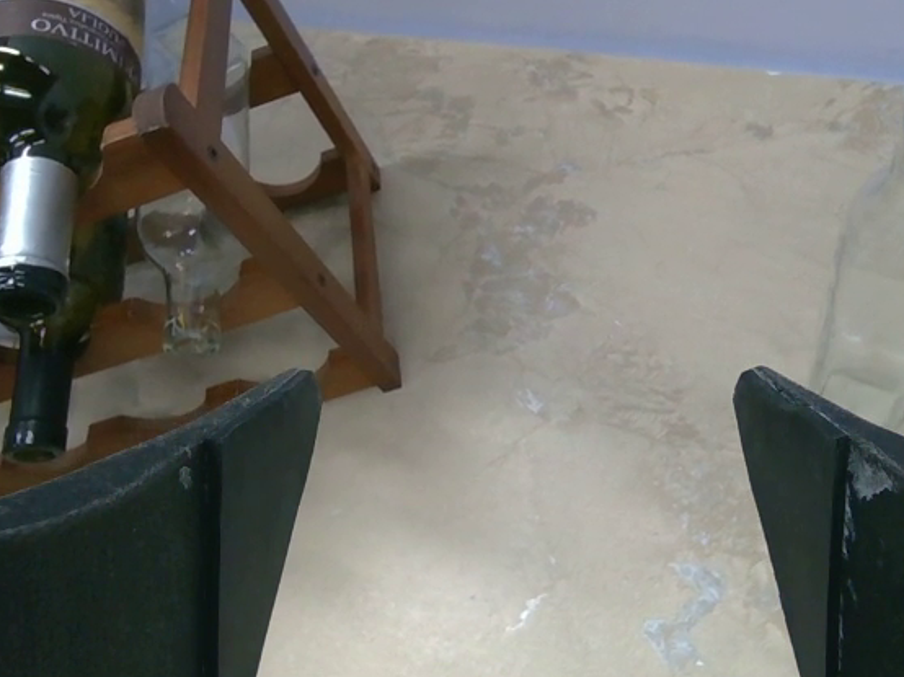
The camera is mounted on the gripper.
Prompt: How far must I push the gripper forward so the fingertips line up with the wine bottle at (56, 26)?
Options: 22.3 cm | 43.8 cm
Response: 22.3 cm

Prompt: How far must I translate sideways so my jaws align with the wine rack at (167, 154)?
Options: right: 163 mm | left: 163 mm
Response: left: 163 mm

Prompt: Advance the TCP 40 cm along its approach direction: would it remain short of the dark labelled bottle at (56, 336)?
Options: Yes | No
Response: No

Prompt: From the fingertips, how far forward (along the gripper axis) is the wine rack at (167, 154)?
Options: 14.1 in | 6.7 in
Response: 6.7 in

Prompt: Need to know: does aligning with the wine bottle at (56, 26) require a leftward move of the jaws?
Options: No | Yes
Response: Yes

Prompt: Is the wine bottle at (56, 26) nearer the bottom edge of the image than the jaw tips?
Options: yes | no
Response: no

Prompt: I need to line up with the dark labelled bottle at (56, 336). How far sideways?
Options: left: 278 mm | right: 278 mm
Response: left: 278 mm

